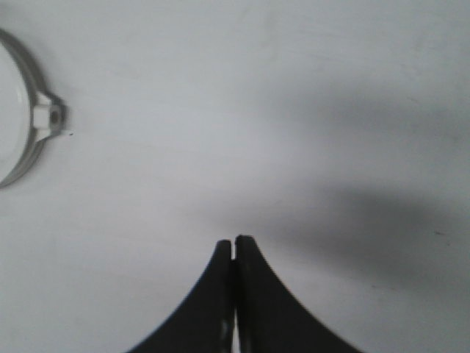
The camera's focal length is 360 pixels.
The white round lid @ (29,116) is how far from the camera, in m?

about 0.247 meters

